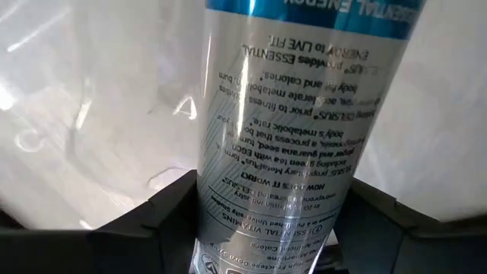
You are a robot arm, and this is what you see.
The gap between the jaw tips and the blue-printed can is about 68 mm.
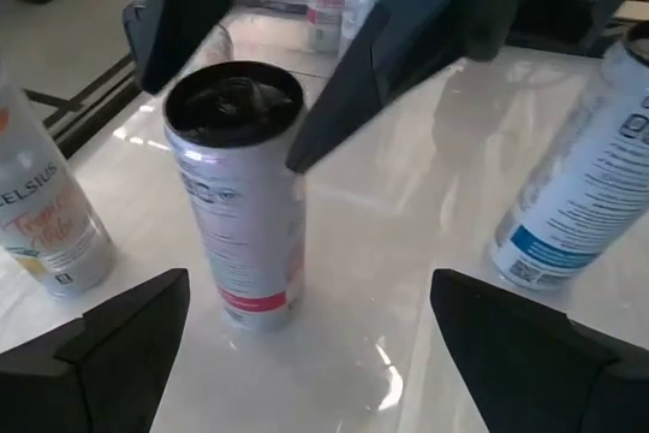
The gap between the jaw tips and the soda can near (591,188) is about 174 mm.
